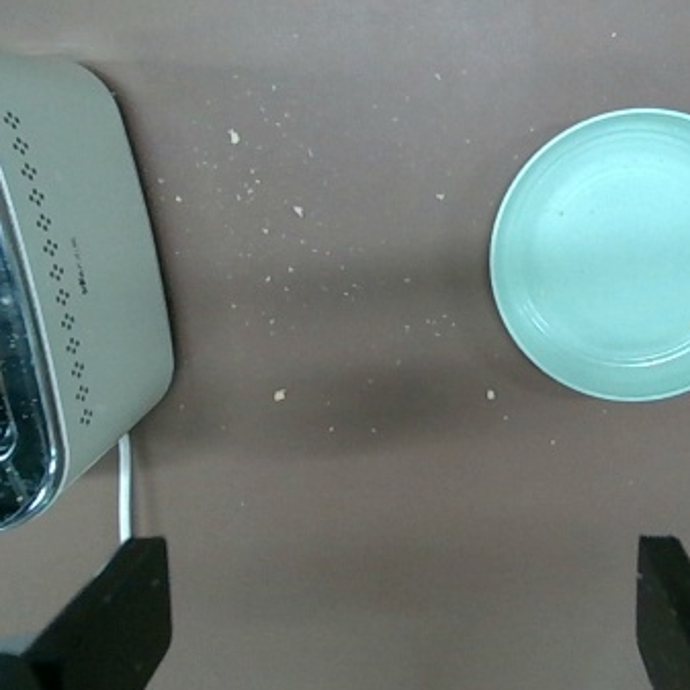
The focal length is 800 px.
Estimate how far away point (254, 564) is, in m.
0.594
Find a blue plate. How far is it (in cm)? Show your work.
Pixel: (639, 238)
Edges: (638, 109), (638, 400)
Span in the image = 400 - 109 = 291 px
Real span ≈ 20.0 cm
Depth = focal length × real span / span in the image = 800 × 20.0 / 291 = 55.0 cm
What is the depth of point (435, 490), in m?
0.583
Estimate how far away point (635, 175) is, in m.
0.534
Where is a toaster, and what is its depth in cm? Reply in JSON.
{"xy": [11, 142], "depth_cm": 38.6}
